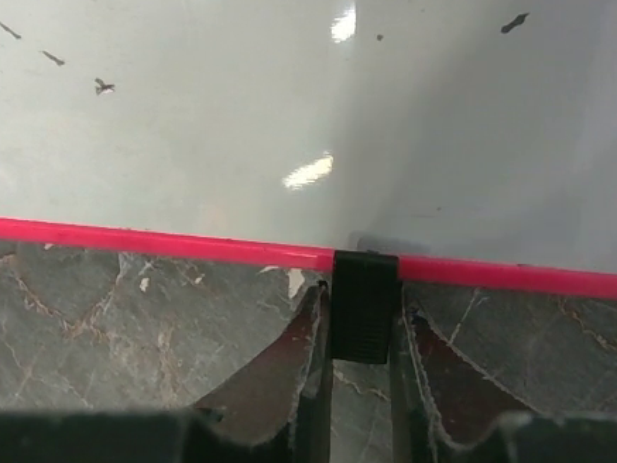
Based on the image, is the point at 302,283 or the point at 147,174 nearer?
the point at 147,174

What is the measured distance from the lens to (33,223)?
14.7 cm

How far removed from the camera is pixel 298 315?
12.2cm

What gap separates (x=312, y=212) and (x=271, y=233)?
0.011 metres

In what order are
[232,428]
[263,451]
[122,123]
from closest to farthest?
1. [263,451]
2. [232,428]
3. [122,123]

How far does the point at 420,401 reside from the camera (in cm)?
7.9

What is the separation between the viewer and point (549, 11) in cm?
10.1

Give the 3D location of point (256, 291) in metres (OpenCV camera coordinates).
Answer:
(-0.013, 0.016, 0.162)

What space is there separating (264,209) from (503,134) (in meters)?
0.051

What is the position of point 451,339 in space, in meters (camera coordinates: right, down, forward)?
(0.036, 0.027, 0.149)

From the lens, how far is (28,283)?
18.0 centimetres

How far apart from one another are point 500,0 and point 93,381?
0.141 m

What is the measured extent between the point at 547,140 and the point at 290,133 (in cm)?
4.9

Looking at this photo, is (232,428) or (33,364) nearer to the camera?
(232,428)

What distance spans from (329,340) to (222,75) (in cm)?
5.5

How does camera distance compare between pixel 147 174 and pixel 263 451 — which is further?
pixel 147 174

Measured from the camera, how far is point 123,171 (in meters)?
0.133

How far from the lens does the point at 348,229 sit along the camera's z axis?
0.127 metres

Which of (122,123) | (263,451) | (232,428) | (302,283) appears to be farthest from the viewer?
(302,283)

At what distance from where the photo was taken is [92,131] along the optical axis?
0.430 feet

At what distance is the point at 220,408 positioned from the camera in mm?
79

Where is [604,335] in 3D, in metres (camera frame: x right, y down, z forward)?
(0.071, 0.025, 0.139)

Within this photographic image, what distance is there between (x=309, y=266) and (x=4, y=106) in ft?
0.235
